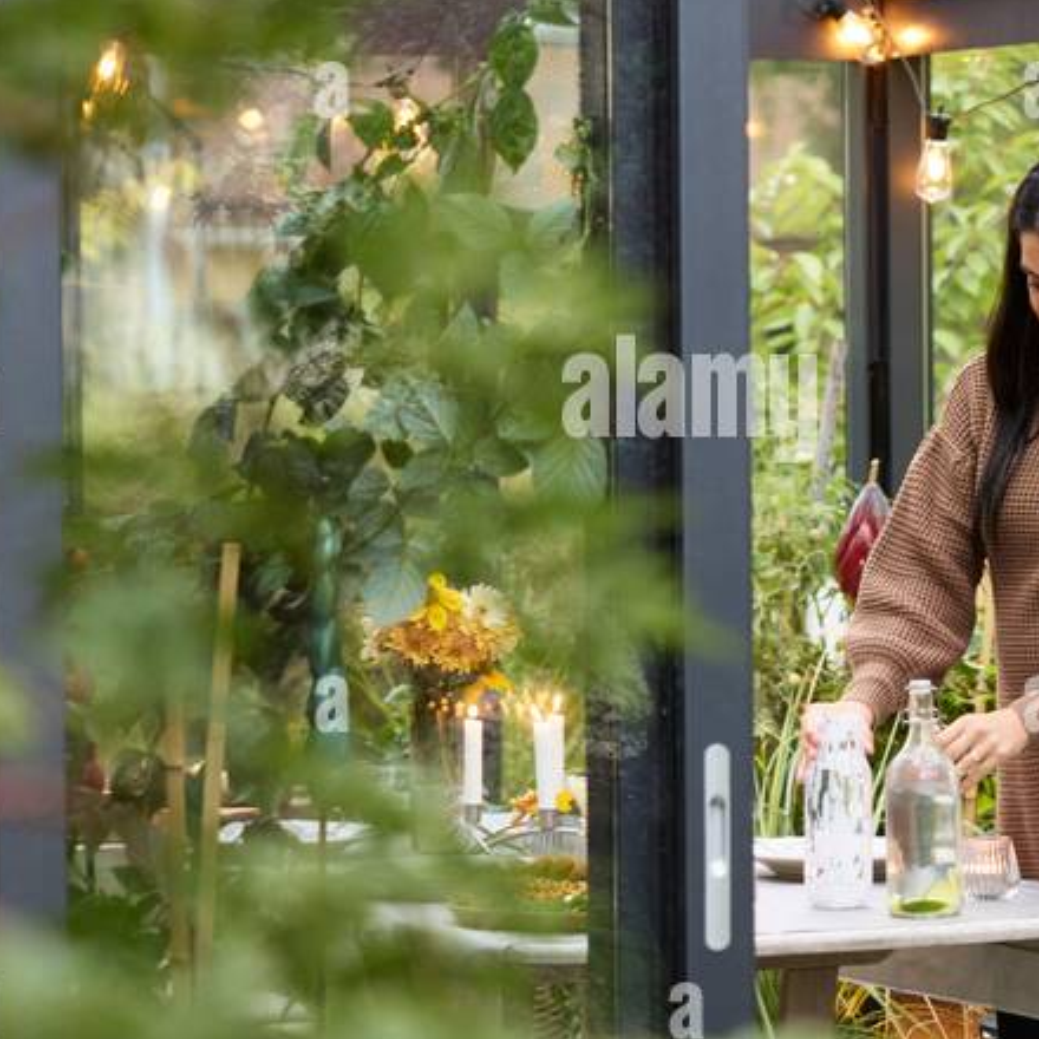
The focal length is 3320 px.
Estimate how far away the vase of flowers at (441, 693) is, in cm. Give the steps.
Edges: (500, 602), (460, 825)
True size: about 24.8 cm
Size in the image = sqrt((500 - 460)^2 + (825 - 602)^2) = 227 px
Distance = focal length * true size / size in the image = 3320 * 24.8 / 227 = 362.7 cm
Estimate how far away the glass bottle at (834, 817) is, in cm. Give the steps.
Edges: (838, 702), (837, 908)
True size: about 28.2 cm
Size in the image = sqrt((838 - 837)^2 + (908 - 702)^2) = 206 px
Distance = focal length * true size / size in the image = 3320 * 28.2 / 206 = 454.5 cm
